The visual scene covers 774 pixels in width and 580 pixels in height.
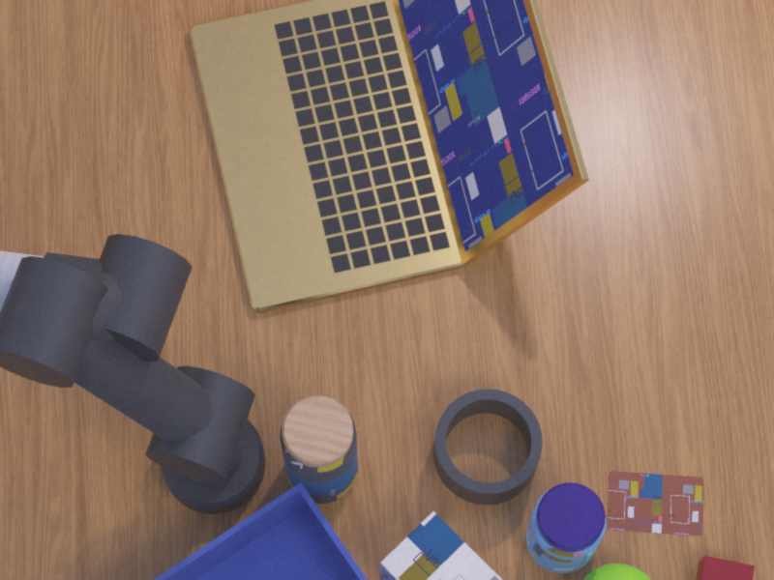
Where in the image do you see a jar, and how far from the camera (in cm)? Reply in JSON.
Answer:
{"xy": [320, 448], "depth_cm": 159.5}

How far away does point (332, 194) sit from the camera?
1812 mm

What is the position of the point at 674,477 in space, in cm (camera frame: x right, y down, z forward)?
(26.1, 17.0, 173.9)

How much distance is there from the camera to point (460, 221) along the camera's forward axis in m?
1.792

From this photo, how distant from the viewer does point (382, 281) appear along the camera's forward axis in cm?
178.7

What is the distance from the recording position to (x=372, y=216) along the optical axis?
1.805 metres

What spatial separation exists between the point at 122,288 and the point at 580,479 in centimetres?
50.2

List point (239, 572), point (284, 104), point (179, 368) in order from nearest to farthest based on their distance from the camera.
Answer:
1. point (179, 368)
2. point (239, 572)
3. point (284, 104)

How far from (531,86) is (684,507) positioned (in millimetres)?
402

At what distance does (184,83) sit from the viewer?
6.110 feet

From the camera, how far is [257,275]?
5.863ft

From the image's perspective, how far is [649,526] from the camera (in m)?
1.724

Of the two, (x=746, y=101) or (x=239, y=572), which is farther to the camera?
(x=746, y=101)

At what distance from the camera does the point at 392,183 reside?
1.817m

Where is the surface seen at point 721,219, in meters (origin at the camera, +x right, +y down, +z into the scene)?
(0.317, -0.066, 1.819)

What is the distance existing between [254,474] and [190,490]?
0.059 metres

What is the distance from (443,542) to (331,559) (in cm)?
12.0

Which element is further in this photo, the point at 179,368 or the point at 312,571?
the point at 312,571
